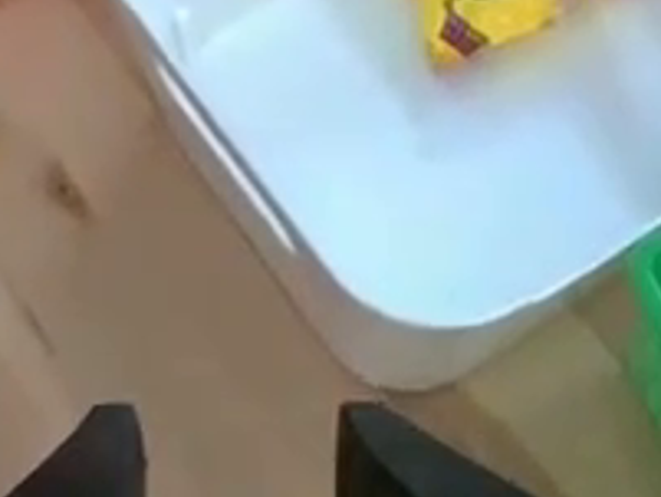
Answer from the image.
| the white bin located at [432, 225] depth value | 30 centimeters |
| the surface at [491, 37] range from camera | 31 centimeters |
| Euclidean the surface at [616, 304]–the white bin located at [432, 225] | 5 centimeters |
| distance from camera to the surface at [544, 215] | 30 centimeters |
